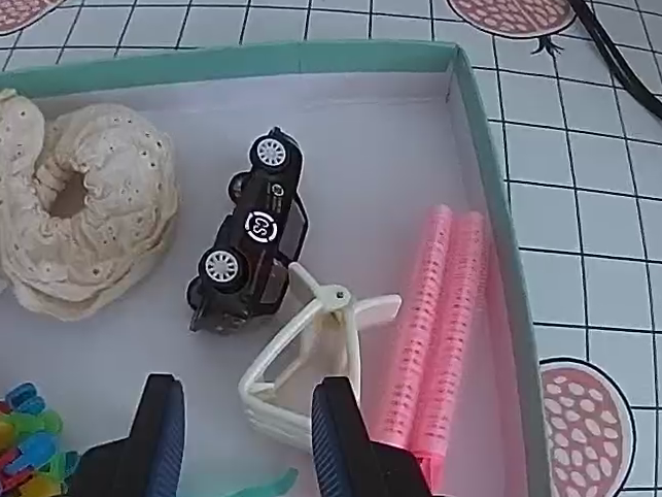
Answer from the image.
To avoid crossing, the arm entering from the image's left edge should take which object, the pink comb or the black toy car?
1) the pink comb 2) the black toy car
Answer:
2
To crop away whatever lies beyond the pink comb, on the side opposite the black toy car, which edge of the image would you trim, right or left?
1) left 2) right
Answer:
2
